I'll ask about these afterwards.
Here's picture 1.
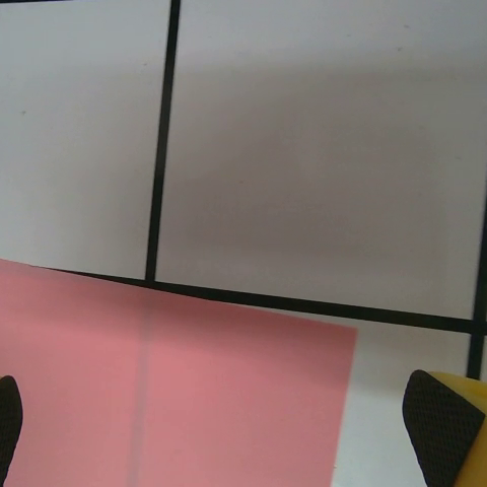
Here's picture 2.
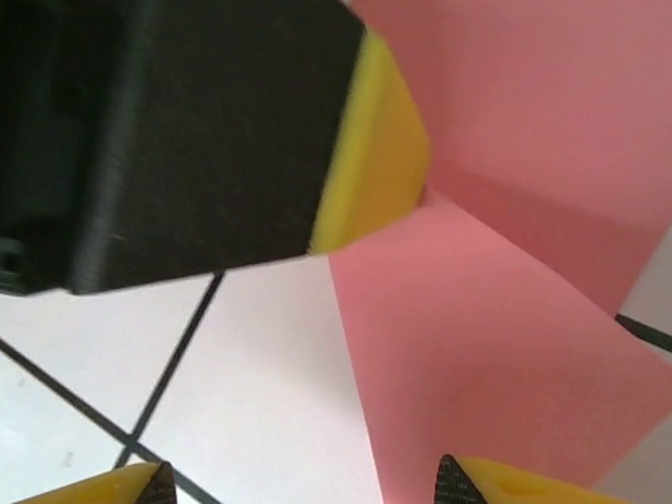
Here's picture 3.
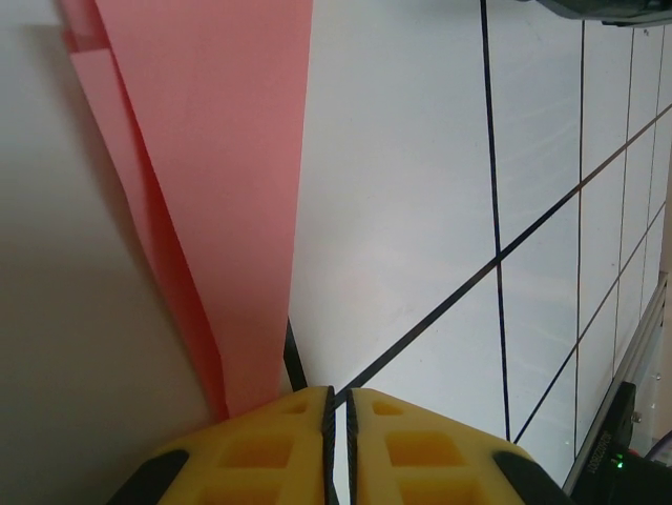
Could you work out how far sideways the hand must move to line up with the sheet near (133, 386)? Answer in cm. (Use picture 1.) 2.6 centimeters to the left
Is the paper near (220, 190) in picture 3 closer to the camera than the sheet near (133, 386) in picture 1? Yes
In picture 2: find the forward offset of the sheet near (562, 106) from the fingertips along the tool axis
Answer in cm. 10.2 centimeters
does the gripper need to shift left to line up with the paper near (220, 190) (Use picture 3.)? Yes
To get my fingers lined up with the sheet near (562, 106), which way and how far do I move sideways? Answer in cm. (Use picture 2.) 7.4 centimeters to the right
